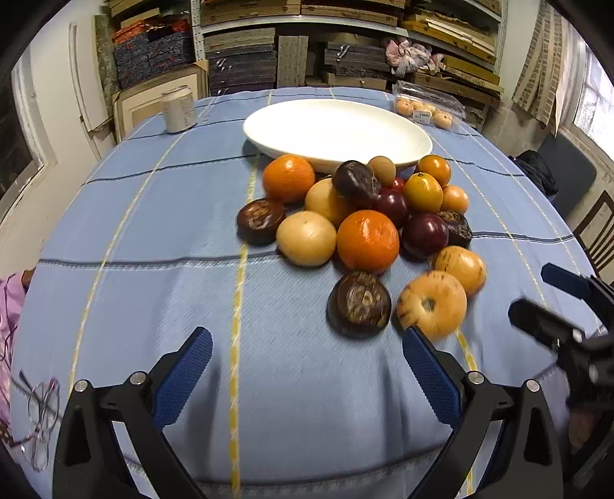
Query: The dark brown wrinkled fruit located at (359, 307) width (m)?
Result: About 0.04 m, judging by the image.
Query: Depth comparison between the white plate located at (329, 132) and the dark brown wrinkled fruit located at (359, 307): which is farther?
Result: It's the white plate.
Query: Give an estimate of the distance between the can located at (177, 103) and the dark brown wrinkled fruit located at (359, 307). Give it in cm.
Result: It's about 45 cm.
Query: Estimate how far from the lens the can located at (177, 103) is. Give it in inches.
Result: The camera is 12 in from the can located at (177, 103).
